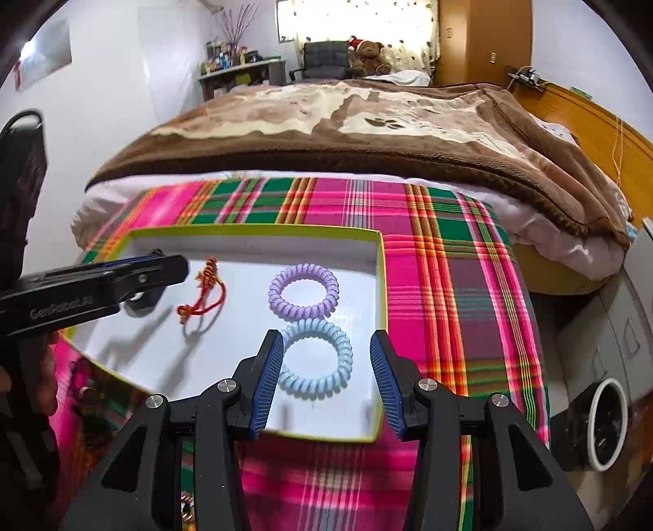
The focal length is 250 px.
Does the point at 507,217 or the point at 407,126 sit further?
the point at 407,126

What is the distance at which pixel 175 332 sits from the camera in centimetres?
17.6

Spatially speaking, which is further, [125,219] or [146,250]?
[125,219]

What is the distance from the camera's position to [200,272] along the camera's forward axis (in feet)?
0.705

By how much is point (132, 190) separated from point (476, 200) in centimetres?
69.7

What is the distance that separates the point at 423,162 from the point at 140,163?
2.171ft

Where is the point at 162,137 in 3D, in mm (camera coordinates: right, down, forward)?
(-527, -447, 602)

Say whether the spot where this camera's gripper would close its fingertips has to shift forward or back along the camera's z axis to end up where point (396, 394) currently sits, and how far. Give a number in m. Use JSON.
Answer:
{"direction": "back", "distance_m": 0.053}

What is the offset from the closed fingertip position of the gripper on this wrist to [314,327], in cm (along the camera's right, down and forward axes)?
(-0.8, 0.0, 4.1)

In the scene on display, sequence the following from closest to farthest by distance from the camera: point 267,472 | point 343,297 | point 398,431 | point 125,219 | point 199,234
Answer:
point 398,431, point 267,472, point 343,297, point 199,234, point 125,219

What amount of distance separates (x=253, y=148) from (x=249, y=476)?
1.633 feet

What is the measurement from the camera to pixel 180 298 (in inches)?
7.78

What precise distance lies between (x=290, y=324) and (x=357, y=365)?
5.5 centimetres

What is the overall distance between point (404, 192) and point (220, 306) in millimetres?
236

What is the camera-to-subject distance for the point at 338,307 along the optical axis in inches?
7.39

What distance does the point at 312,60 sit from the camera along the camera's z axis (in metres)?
1.686

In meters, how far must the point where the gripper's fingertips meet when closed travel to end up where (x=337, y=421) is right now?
0.053

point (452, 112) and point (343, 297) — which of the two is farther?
point (452, 112)

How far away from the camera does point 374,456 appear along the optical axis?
118mm

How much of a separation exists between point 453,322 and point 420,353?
0.038 meters

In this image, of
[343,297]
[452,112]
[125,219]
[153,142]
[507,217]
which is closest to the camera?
[343,297]

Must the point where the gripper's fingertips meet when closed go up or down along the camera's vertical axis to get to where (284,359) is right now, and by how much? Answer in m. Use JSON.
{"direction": "down", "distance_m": 0.021}

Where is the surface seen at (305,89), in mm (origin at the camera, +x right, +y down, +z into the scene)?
(-105, -1038, 1133)

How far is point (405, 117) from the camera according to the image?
0.759m

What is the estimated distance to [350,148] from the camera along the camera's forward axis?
40.6cm

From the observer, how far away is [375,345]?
0.110 metres

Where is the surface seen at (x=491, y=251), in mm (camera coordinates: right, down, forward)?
(170, -23, 214)
